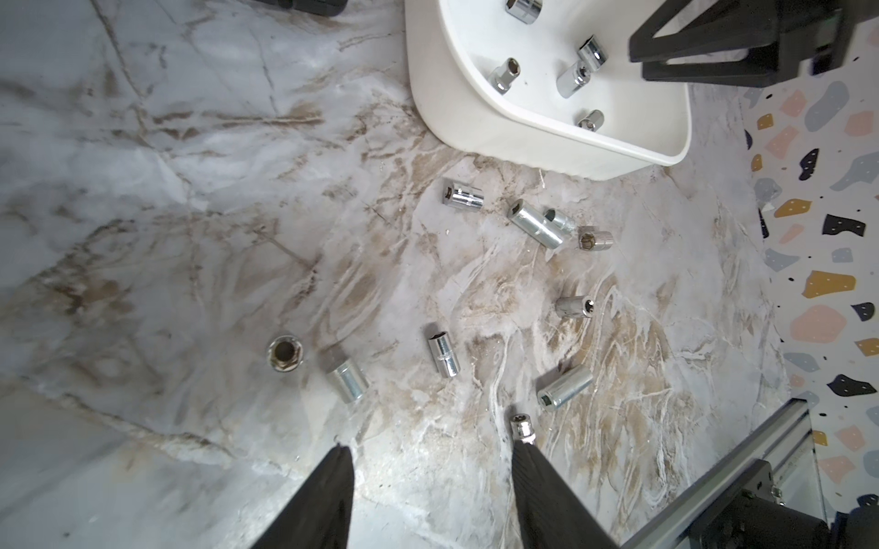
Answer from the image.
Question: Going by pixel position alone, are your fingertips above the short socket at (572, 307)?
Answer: No.

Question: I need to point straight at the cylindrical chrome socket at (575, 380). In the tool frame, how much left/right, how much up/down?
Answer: Shift 109 millimetres right and 82 millimetres down.

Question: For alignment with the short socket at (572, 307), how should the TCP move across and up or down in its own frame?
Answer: You'd move 109 millimetres right and 37 millimetres down.

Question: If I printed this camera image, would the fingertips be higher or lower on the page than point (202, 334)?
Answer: The fingertips are lower in the camera image.

